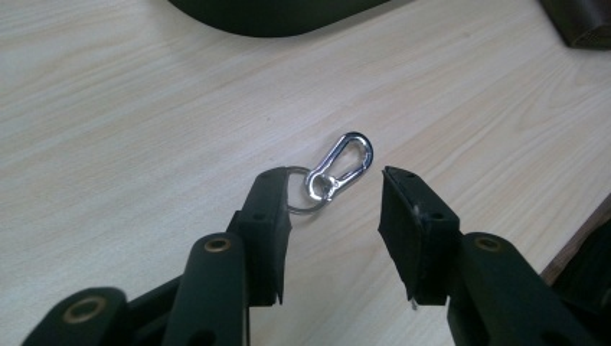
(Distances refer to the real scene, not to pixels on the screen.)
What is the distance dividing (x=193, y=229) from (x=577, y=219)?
0.236 m

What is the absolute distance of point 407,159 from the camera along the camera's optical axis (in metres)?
0.189

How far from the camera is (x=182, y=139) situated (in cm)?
16.2

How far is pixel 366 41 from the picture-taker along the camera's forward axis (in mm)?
213

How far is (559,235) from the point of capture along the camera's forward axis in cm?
19.5

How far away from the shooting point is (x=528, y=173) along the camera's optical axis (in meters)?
0.206

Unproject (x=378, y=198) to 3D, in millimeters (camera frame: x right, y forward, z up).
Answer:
(41, 176, -14)

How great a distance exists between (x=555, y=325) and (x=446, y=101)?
18.5cm

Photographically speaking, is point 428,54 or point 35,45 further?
point 428,54

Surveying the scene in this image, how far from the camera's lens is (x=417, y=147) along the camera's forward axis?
0.193 m

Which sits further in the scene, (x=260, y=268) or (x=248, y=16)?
(x=248, y=16)

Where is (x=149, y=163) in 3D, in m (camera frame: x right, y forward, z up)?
(-0.078, 0.154, 0.005)

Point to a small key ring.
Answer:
(296, 202)

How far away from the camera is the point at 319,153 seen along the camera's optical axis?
0.581 feet

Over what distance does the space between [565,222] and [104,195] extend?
267 millimetres

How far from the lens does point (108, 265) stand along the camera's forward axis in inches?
5.36

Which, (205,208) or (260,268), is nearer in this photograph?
(260,268)

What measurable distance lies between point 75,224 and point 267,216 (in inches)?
4.42
